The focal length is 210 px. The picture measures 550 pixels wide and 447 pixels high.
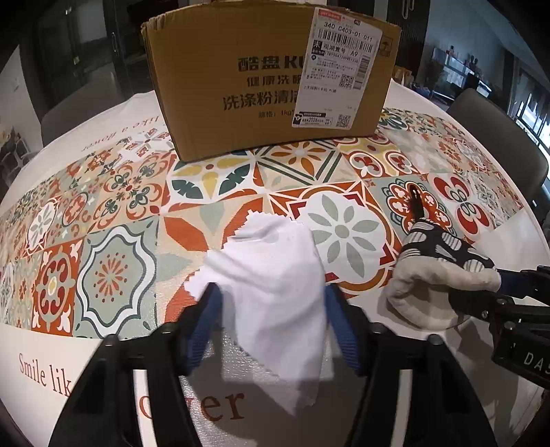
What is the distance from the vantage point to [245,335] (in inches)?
4.23

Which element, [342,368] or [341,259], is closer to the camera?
[342,368]

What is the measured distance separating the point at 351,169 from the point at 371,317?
0.454 feet

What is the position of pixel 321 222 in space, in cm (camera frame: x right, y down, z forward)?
(3.6, -0.8, 15.2)

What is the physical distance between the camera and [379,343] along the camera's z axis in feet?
0.205

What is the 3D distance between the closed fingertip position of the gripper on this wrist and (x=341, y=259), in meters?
0.050

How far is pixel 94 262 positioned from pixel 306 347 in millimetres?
177

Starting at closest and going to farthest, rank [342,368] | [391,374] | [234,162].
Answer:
[391,374]
[342,368]
[234,162]

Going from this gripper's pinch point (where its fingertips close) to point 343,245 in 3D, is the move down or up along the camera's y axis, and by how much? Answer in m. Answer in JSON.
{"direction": "up", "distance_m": 0.027}

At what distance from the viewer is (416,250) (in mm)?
97

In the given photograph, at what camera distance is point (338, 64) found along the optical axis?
13.8cm

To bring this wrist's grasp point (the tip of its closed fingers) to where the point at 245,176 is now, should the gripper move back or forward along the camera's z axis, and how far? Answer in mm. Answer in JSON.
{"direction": "forward", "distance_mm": 50}

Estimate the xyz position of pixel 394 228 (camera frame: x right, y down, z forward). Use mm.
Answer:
(97, -5, 150)

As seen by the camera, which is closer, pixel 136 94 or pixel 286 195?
pixel 286 195

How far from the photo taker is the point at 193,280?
12.7cm

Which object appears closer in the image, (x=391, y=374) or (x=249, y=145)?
(x=391, y=374)

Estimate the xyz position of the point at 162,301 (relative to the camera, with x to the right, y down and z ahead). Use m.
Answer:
(-0.071, 0.043, 0.118)

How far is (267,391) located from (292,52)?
0.235 m

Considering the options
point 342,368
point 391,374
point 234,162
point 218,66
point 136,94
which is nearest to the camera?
point 391,374

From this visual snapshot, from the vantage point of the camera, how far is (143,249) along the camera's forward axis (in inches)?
5.49

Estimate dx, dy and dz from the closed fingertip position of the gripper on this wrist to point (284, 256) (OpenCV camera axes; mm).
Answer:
(7, -21, 1)

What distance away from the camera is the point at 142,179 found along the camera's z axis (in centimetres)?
18.4

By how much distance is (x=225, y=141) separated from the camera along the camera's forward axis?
0.605ft

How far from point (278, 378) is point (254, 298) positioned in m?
0.049

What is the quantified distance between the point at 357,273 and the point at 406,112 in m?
0.382

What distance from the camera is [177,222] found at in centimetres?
15.4
